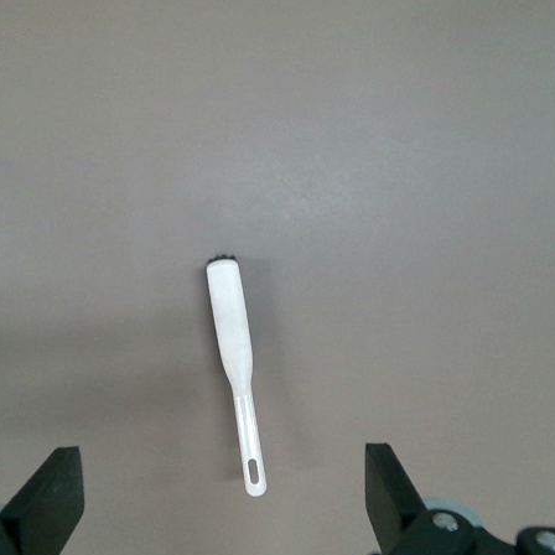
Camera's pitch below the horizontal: 83 degrees
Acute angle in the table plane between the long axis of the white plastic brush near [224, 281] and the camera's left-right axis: 81 degrees
